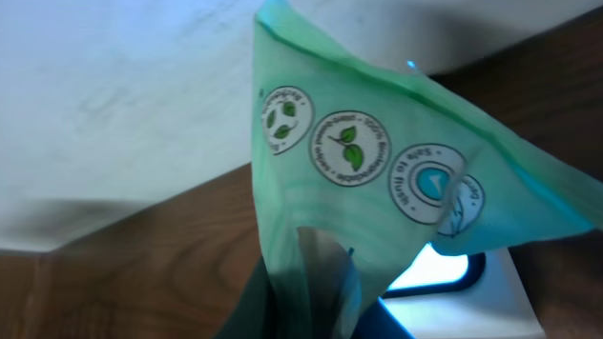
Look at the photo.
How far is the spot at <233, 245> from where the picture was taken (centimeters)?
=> 30.7 centimeters
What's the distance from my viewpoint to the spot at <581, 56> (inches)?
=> 6.9 inches
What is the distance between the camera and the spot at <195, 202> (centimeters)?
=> 36.9 centimeters
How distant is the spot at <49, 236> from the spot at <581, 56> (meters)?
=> 0.742 meters
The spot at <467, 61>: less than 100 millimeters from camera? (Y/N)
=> N
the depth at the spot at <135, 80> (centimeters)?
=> 21.9 centimeters
